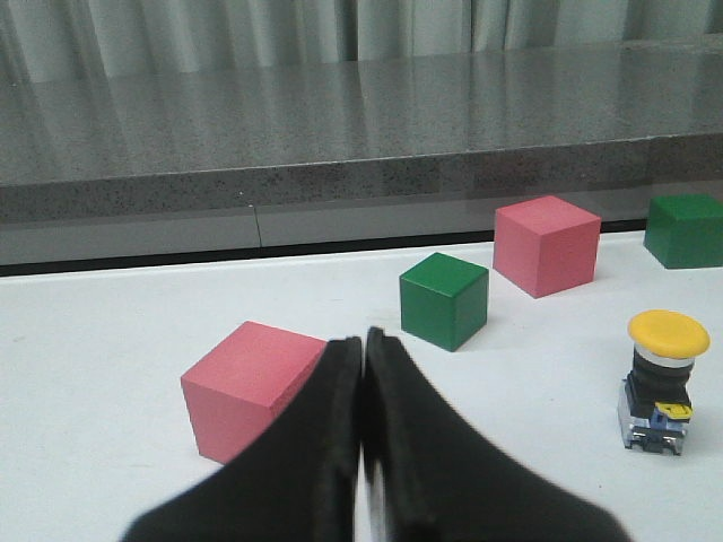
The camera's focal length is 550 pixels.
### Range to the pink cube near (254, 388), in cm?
29.1cm or so.

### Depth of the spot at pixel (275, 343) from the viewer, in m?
Roughly 0.326m from the viewpoint.

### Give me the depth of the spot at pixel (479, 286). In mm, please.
The spot at pixel (479, 286) sits about 398mm away.

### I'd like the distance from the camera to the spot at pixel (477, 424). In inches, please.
I'd estimate 13.3in.

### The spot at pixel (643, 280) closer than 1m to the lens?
Yes.

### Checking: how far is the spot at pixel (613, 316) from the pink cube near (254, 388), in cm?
About 28.4cm, straight-line.

